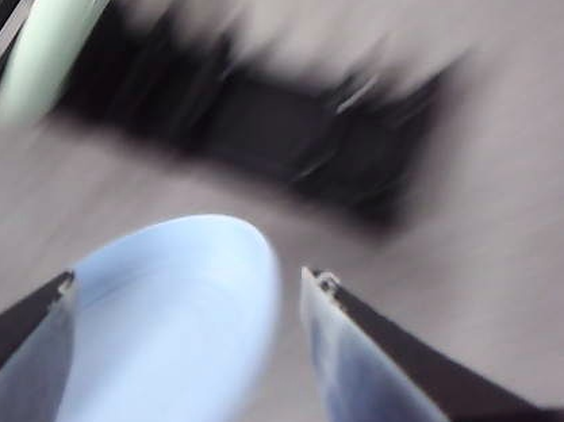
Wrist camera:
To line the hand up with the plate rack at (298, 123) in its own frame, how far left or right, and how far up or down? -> 8.4 cm right / 8.1 cm down
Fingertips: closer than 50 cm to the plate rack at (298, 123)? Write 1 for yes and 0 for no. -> 1
